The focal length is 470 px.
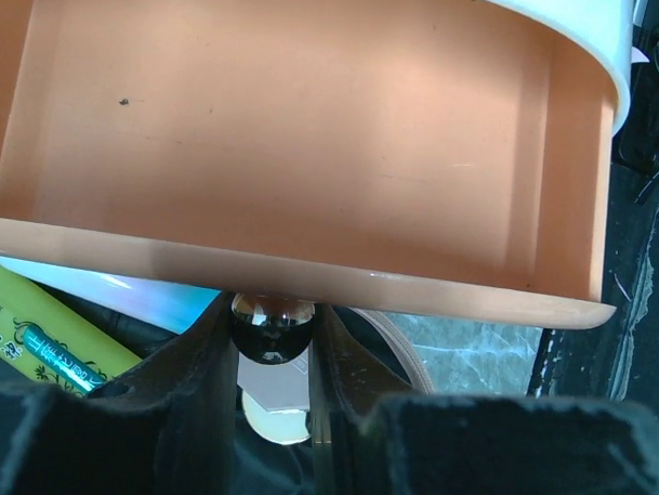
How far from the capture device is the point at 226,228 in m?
0.144

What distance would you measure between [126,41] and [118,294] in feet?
0.462

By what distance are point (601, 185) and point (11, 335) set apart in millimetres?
275

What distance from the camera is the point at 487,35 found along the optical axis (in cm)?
16.3

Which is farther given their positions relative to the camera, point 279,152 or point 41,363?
point 41,363

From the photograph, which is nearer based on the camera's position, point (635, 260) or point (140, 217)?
point (140, 217)

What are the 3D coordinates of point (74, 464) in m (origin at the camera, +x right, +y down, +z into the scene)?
(-0.017, 0.014, 0.030)

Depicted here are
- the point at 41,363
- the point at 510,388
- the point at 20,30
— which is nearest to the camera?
the point at 20,30

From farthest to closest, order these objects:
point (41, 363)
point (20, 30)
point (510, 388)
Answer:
point (510, 388), point (41, 363), point (20, 30)

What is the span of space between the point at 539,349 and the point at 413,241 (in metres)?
0.277

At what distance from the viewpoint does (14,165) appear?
0.449 feet

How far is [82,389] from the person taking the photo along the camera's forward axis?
0.242 meters

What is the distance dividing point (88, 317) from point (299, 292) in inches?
8.49

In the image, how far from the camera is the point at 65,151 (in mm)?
139

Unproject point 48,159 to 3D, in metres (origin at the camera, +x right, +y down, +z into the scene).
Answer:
(-0.087, -0.027, 0.138)

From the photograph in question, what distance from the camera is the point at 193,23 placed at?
0.148m

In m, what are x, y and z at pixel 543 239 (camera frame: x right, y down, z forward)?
(0.069, -0.002, 0.157)

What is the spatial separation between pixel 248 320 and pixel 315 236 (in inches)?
1.68

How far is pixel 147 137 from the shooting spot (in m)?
0.143

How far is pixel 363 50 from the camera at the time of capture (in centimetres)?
15.6

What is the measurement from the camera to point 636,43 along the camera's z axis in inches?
16.02

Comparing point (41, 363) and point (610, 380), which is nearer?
point (41, 363)

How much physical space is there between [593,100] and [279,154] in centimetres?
9.8
